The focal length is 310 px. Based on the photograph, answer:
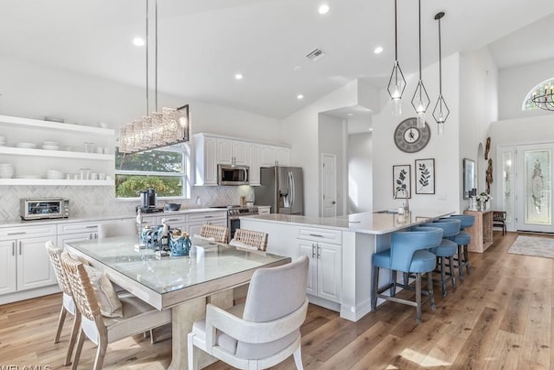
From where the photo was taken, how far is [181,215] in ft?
16.0

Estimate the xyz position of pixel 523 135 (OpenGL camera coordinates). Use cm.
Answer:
(659, 134, -808)

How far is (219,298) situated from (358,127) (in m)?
8.08

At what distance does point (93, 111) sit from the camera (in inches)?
183

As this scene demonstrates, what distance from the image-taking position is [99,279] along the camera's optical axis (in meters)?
1.85

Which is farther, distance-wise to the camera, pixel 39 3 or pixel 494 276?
pixel 494 276

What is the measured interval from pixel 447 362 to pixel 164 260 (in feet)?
7.26

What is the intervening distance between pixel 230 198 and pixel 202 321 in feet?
15.0

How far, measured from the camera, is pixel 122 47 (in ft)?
13.0

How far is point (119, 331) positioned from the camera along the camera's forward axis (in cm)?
189

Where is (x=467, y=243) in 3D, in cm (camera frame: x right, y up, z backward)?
(266, -81, -422)

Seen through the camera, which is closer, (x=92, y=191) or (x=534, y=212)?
(x=92, y=191)

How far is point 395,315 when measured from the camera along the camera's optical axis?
3.06 meters

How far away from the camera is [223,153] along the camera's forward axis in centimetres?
584

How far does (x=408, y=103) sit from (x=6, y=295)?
7.20 m

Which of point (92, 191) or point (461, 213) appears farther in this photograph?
point (461, 213)

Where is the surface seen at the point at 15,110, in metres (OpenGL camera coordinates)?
(-3.37, 0.96, -3.99)

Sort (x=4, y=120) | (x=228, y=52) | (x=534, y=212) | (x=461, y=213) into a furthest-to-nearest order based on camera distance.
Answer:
1. (x=534, y=212)
2. (x=461, y=213)
3. (x=228, y=52)
4. (x=4, y=120)

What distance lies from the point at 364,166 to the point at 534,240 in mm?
5017

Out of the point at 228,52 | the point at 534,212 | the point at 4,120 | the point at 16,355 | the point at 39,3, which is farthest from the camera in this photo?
the point at 534,212

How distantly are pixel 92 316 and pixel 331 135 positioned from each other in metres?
6.13

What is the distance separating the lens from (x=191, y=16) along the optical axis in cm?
369

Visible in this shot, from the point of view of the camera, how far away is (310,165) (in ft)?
22.4
